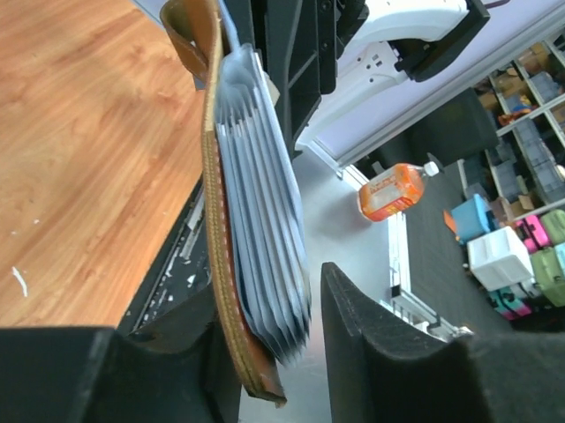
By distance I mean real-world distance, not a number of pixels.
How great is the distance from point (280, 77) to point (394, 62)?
15.96 inches

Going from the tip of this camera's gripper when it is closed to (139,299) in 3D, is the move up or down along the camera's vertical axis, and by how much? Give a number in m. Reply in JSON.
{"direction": "down", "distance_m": 0.089}

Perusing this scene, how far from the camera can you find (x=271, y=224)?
82 mm

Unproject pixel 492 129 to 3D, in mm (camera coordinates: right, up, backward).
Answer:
(1424, 554, -2550)

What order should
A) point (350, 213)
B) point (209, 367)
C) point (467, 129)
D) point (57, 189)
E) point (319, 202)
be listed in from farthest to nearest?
1. point (467, 129)
2. point (350, 213)
3. point (319, 202)
4. point (57, 189)
5. point (209, 367)

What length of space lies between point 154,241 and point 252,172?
0.47 m

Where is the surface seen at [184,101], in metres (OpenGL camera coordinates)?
(-0.178, 0.200, -0.699)

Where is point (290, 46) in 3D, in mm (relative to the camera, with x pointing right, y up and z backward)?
(3, 66, -153)

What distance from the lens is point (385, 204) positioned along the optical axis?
919 millimetres

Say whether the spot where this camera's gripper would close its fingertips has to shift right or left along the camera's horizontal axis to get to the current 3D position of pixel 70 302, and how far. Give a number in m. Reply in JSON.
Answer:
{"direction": "left", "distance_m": 0.235}

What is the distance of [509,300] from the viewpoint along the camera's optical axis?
3.84 meters

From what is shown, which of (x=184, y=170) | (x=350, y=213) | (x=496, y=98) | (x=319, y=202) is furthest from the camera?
(x=496, y=98)

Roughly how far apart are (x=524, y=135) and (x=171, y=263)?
562.4 cm

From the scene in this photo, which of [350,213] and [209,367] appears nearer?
[209,367]

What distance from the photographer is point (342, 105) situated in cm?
53.8

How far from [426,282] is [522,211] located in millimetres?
2131

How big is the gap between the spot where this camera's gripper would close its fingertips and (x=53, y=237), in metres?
0.39

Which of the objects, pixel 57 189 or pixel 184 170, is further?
pixel 184 170

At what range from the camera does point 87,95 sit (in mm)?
558

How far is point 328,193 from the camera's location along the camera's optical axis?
0.91 meters

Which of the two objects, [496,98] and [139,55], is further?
[496,98]

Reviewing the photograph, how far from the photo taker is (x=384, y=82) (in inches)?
20.14

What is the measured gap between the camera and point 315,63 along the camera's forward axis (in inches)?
7.65

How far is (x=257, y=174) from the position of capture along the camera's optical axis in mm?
86

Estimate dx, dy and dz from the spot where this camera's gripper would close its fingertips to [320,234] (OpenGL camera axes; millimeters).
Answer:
(78, -29, -654)
